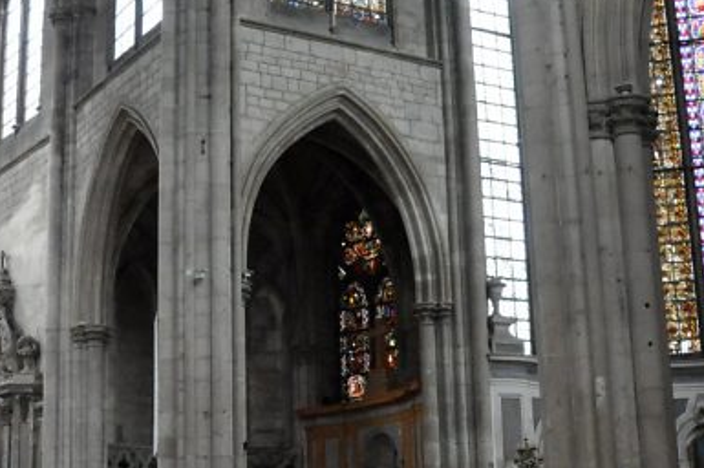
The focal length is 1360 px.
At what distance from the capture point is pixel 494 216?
84.4 ft

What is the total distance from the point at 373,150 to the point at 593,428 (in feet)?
36.5

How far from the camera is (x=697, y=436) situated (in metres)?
22.4

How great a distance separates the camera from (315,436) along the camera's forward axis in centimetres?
2637

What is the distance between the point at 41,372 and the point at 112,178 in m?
4.65

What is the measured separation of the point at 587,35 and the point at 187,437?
9364 mm

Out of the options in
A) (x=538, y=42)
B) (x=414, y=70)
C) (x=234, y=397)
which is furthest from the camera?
(x=414, y=70)

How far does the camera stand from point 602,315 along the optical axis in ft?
43.7

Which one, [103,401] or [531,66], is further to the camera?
[103,401]

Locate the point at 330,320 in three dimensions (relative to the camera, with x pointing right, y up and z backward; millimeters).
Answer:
(-446, -1738, -27222)

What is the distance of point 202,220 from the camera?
20956 millimetres

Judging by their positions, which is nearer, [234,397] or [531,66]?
[531,66]

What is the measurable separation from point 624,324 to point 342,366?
1395 cm

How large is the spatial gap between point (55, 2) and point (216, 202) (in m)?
7.93

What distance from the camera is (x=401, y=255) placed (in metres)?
25.2

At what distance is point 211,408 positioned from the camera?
66.1 ft

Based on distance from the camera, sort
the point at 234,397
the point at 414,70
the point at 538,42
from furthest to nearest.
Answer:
the point at 414,70 → the point at 234,397 → the point at 538,42

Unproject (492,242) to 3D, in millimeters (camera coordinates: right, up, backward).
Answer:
(2628, -152, -25532)

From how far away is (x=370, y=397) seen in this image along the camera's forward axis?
2526 centimetres

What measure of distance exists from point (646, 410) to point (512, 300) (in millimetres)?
12230

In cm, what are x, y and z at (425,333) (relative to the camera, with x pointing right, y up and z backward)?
(124, -169, -2319)

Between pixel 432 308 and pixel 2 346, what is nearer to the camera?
pixel 432 308

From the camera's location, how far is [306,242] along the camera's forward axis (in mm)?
27647
